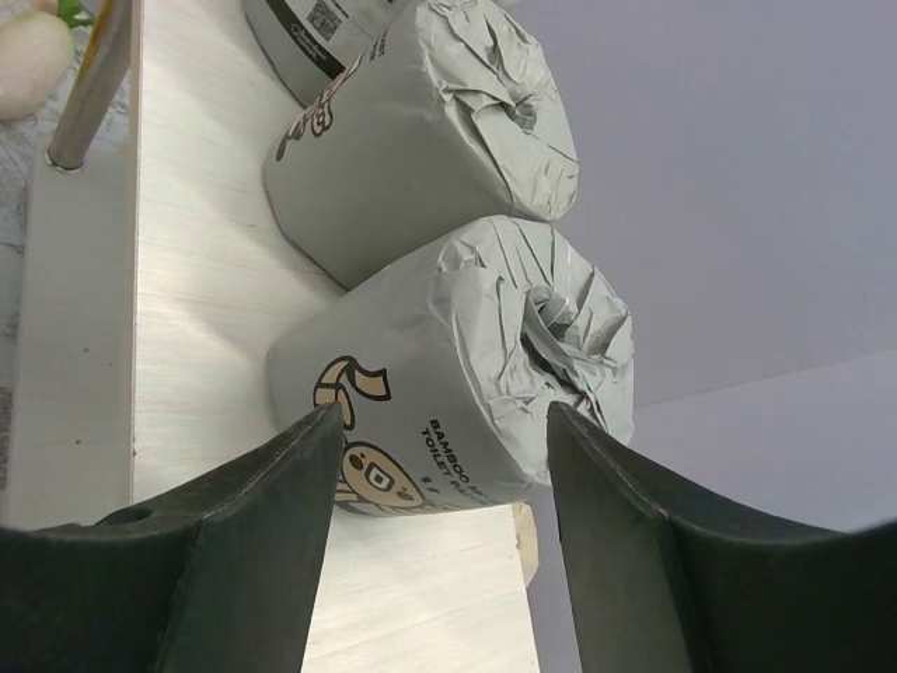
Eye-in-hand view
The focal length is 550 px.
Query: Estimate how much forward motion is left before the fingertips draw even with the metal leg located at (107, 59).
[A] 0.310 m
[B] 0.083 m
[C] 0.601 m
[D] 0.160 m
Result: A
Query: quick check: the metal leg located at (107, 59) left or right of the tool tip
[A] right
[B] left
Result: B
